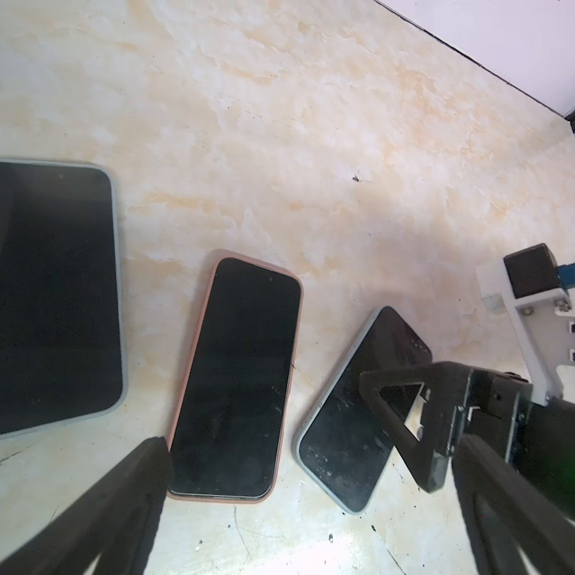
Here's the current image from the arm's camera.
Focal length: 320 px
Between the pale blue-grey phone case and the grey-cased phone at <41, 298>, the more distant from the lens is the pale blue-grey phone case.
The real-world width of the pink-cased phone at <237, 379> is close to 2.8 in.
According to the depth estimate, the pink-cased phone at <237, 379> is 8.7 in from the camera.
